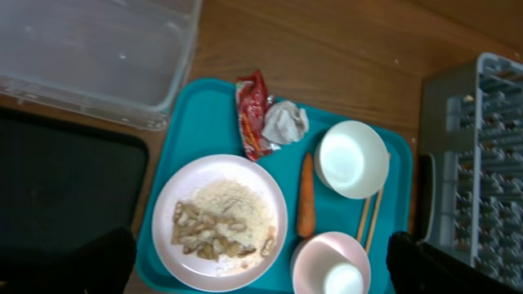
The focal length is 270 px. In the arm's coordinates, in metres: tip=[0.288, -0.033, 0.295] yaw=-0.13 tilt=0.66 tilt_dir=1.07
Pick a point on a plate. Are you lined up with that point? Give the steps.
Plate: at (198, 273)
Where the gripper would land if lowered straight down: (204, 201)
Gap right in the picture ≈ -0.004 m
Gap up in the picture ≈ -0.096 m
Picture right, in the arm's axes = (cos(yaw), sin(yaw)) = (cos(-0.13), sin(-0.13)) = (0.992, -0.130)
Picture up, in the arm's axes = (-sin(yaw), cos(yaw)) = (0.130, 0.992)
Move = gap right · picture right + gap up · picture up = -0.004 · (0.992, -0.130) + (-0.096) · (0.130, 0.992) = (-0.016, -0.095) m
New position = tip + move = (0.288, -0.033) + (-0.016, -0.095) = (0.272, -0.128) m
Distance to move = √((-0.016)² + (-0.095)²) = 0.096 m
Lined up (within 0.02 m)? 0.096 ≥ 0.02, so no
